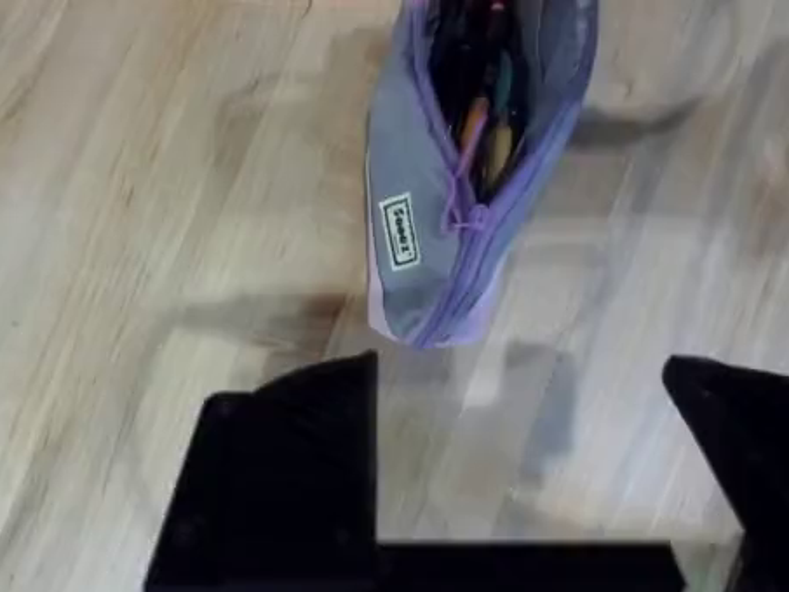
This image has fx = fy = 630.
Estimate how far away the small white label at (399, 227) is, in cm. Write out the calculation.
True size ≈ 3.8 cm
Edges: (394, 197), (406, 268)
Size in pixels = √((406 − 394)² + (268 − 197)²) = 72 px
Depth = focal length × true size / size in pixels = 630 × 3.8 / 72 = 33.2 cm
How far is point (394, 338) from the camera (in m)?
0.393
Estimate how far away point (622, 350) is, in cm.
40.2
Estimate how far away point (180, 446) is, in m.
0.383
